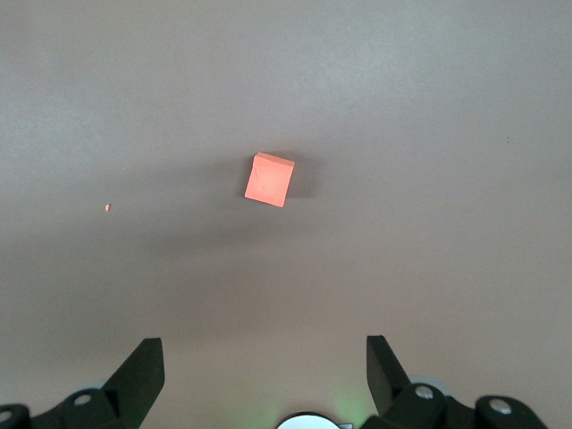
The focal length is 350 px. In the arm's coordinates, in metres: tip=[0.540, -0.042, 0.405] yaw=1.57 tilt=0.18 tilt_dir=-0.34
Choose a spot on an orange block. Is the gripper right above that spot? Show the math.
Orange block: at (271, 173)
Where the gripper would land: (294, 180)
Error right in the picture: about -0.031 m
Error up in the picture: about 0.021 m
Picture right, in the arm's axes = (cos(yaw), sin(yaw)) = (cos(1.57), sin(1.57)) = (0.001, 1.000)
Picture up, in the arm's axes = (-sin(yaw), cos(yaw)) = (-1.000, 0.001)
Move = error right * picture right + error up * picture up = -0.031 * (0.001, 1.000) + 0.021 * (-1.000, 0.001) = (-0.021, -0.031) m
Target = tip + move = (0.540, -0.042) + (-0.021, -0.031) = (0.519, -0.073) m
Distance to move = sqrt((-0.021)^2 + (-0.031)^2) = 0.037 m
Lined up (within 0.02 m)? 0.037 >= 0.02, so no
